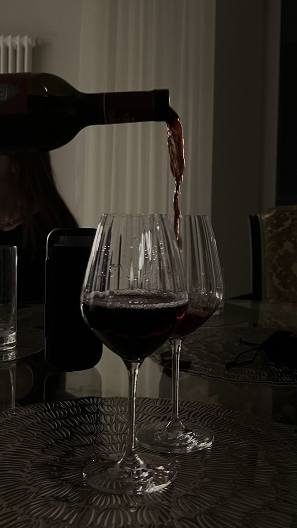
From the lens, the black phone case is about 101 cm away.
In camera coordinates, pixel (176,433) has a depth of 82 cm.
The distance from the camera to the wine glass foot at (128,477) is 71 cm.
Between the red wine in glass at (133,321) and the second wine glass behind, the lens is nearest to the red wine in glass.
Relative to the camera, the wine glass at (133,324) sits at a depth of 75 cm.
